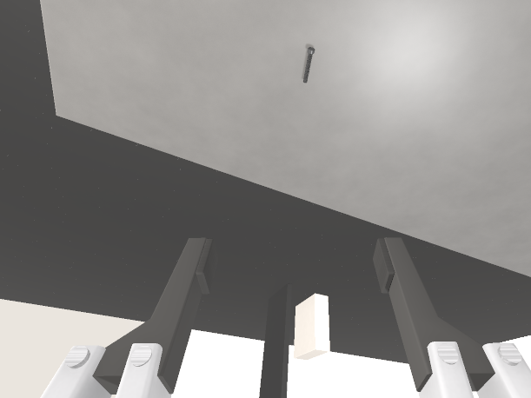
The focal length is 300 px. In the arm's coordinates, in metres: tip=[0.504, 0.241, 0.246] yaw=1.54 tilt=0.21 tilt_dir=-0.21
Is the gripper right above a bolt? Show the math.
Bolt: at (308, 63)
Spot straight below the gripper: (306, 2)
Error right in the picture ≈ 0.004 m
Error up in the picture ≈ -0.056 m
Picture right, in the arm's axes = (cos(yaw), sin(yaw)) = (cos(1.54), sin(1.54)) = (0.031, 1.000)
Picture up, in the arm's axes = (-sin(yaw), cos(yaw)) = (-1.000, 0.031)
Move = error right * picture right + error up * picture up = 0.004 * (0.031, 1.000) + (-0.056) * (-1.000, 0.031) = (0.056, 0.002) m
Goal = tip + move = (0.504, 0.241) + (0.056, 0.002) = (0.560, 0.243) m
Length of the move = sqrt(0.056^2 + 0.002^2) = 0.056 m
Lined up (within 0.02 m)? 0.056 >= 0.02, so no
